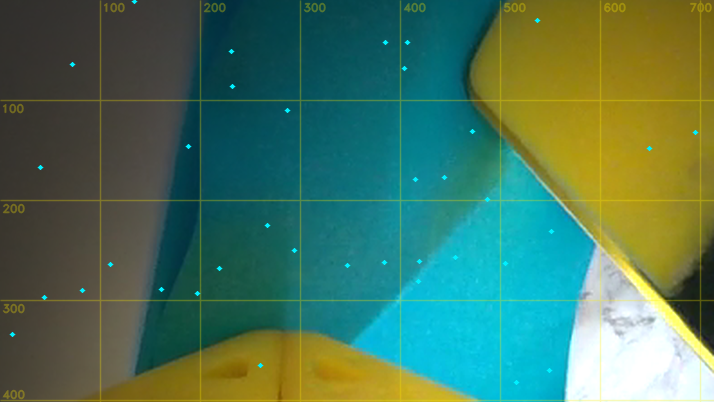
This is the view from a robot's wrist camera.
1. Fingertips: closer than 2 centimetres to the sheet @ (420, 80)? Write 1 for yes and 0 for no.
0
